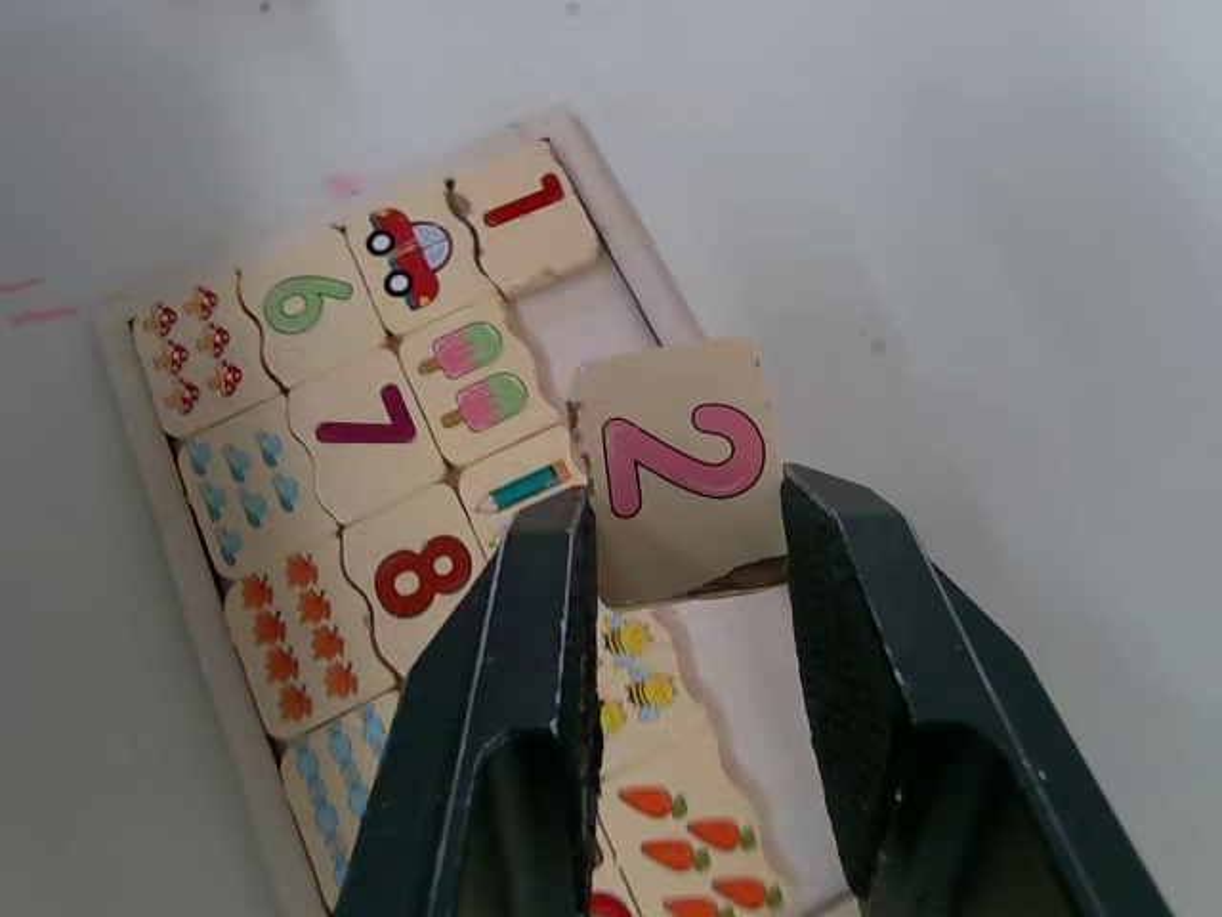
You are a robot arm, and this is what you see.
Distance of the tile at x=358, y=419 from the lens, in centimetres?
16.9
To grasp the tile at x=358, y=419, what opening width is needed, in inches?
1.0
